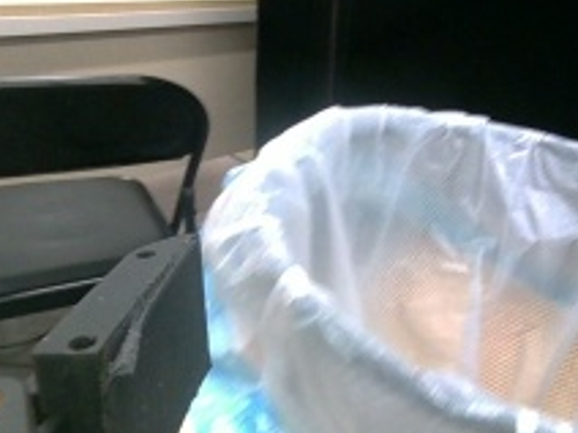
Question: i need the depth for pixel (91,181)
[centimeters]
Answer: ~129.2 centimeters

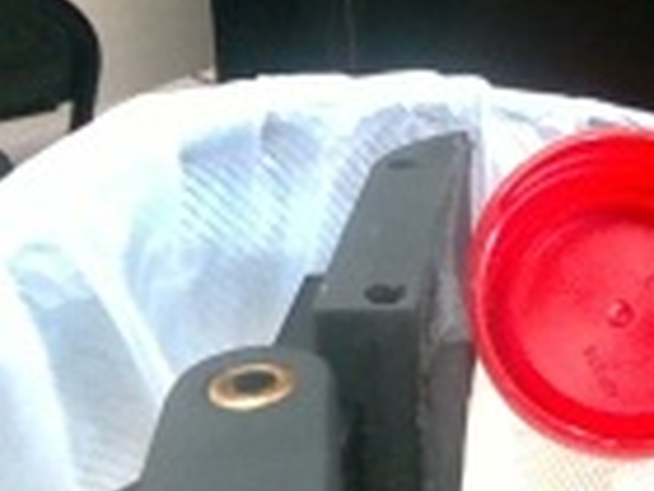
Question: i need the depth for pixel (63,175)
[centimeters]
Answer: ~22.5 centimeters

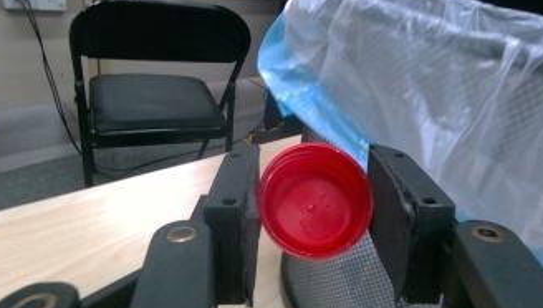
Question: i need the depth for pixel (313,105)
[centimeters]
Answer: ~19.8 centimeters

